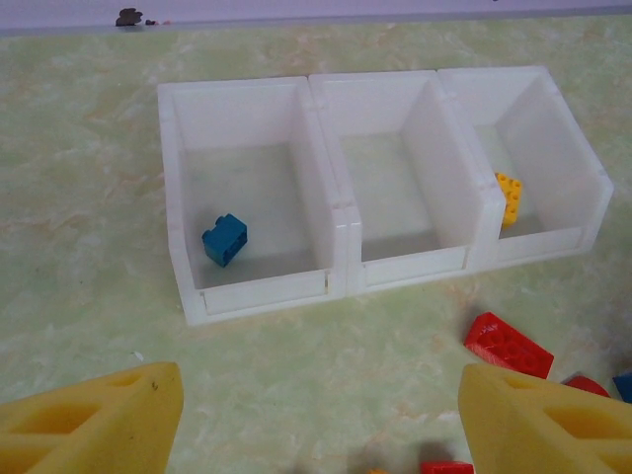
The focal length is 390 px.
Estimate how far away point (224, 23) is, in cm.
46.4
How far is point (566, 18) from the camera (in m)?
0.556
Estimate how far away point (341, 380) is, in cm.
30.8
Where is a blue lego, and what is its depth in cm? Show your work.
Position in the image: (224, 241)
Edge pixels: (208, 257), (239, 221)
Apparent size = √((239 − 208)² + (257 − 221)²) = 48 px
Actual size ≈ 3.9 cm
Distance = focal length × actual size ÷ apparent size = 390 × 3.9 ÷ 48 = 31.7 cm
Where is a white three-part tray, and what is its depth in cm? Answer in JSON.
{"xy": [346, 180], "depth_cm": 29.1}
